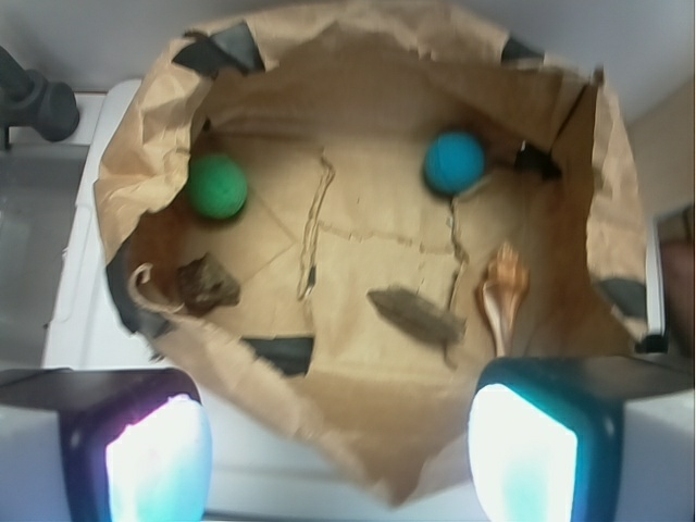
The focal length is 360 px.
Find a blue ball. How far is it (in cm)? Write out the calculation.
Pixel: (455, 158)
Endpoints: (454, 132), (454, 194)
Apparent span = 194 − 132 = 62 px
Actual span ≈ 4.1 cm
Distance from the camera = focal length × actual span / apparent span = 360 × 4.1 / 62 = 23.8 cm
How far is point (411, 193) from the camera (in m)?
0.263
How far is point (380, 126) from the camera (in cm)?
26.2
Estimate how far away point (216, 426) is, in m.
0.226
